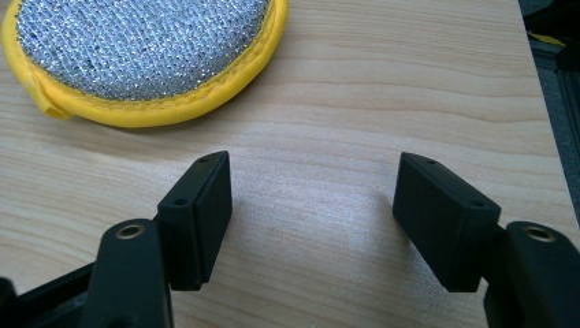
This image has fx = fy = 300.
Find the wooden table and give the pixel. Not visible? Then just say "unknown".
(411, 88)

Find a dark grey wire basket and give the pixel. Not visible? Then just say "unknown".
unknown

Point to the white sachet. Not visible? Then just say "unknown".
unknown

